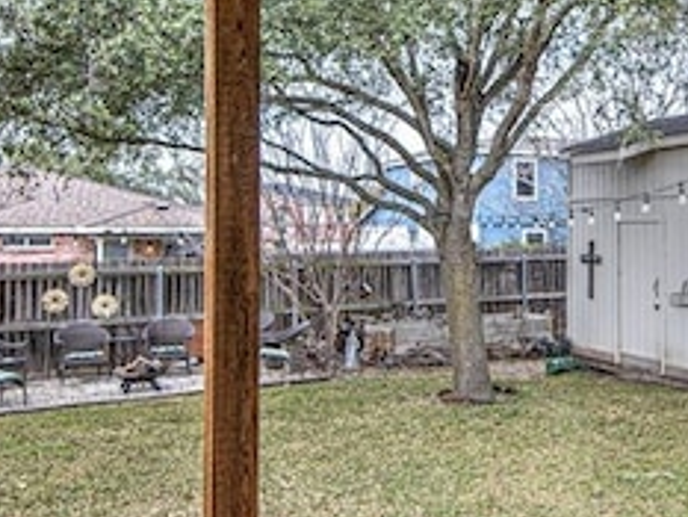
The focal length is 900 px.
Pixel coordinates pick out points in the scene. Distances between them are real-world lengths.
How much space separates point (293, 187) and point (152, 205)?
11.7 ft

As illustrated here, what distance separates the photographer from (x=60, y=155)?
705 cm

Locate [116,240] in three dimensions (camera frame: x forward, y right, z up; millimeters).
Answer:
(13029, -3046, 287)

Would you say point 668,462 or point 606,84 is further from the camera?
point 606,84

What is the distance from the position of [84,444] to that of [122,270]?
308 cm

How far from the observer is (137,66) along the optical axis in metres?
6.21

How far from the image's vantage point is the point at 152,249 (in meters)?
11.2

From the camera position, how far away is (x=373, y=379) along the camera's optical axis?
9.09m

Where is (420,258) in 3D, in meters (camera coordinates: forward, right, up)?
(10.73, 0.96, 0.02)

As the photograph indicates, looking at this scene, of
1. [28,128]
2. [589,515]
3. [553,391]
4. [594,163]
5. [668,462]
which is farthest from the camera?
[594,163]

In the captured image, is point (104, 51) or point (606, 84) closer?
point (104, 51)

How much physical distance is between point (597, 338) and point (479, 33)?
4.11 m

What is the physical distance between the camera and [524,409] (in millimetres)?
7474

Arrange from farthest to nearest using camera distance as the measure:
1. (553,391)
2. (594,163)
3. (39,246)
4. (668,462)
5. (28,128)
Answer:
(39,246) → (594,163) → (553,391) → (28,128) → (668,462)

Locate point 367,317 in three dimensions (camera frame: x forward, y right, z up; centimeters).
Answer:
(1044, 32, -65)

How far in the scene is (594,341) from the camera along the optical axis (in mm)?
9717

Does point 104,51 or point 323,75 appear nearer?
point 104,51

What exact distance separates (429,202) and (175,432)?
113 inches

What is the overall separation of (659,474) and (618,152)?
4.68 meters

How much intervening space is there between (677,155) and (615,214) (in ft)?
3.90

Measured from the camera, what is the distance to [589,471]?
216 inches

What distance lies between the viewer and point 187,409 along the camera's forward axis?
7.85 m

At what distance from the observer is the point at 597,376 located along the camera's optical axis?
908 centimetres
